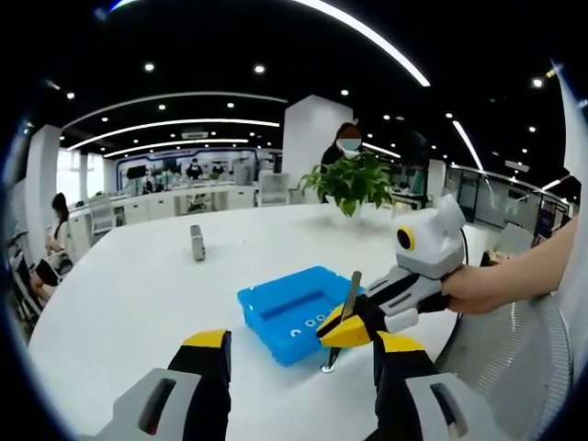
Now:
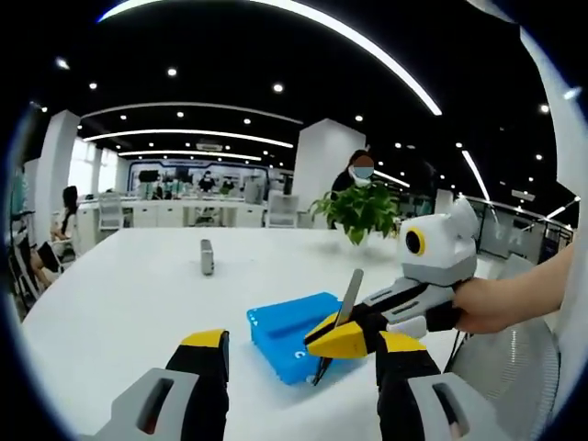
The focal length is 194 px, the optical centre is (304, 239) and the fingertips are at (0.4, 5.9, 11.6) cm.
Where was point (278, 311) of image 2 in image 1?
[271, 290]
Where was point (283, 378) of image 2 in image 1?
[280, 360]
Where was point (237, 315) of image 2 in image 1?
[231, 297]
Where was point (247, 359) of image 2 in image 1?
[242, 342]
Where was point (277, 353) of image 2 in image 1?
[273, 334]
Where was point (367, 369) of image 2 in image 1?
[365, 348]
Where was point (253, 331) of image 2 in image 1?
[246, 314]
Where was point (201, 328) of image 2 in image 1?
[201, 325]
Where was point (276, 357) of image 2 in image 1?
[271, 339]
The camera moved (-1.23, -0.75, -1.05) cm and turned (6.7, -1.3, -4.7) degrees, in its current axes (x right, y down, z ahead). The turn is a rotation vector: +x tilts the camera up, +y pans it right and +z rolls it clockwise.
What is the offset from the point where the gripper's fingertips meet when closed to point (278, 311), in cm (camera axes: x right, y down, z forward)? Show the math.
In image 1: (271, 290)
Lens distortion: small
With the camera's turn undone = (271, 290) rotated by (-6.7, 1.3, 4.7) degrees = (269, 312)
Shift in x = 269 - 278 = -9 px, too small to triangulate
Estimated depth ≈ 29.2 cm
Right of the camera ≈ -4.2 cm
Down from the camera ≈ 11.5 cm
From the fingertips = (right, down, depth) - fingertips = (-4.2, 11.5, 29.2) - (0.4, 5.9, 11.6) = (-4.6, 5.6, 17.6) cm
Would closing now pinch that exact spot? no
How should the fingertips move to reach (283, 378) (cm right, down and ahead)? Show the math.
In image 1: (280, 360)
Lens distortion: too large to triangulate
Estimated depth ≈ 19.4 cm
Right of the camera ≈ -2.7 cm
Down from the camera ≈ 17.2 cm
From the fingertips = (right, down, depth) - fingertips = (-2.7, 17.2, 19.4) - (0.4, 5.9, 11.6) = (-3.1, 11.3, 7.8) cm
Would closing now pinch that exact spot? no
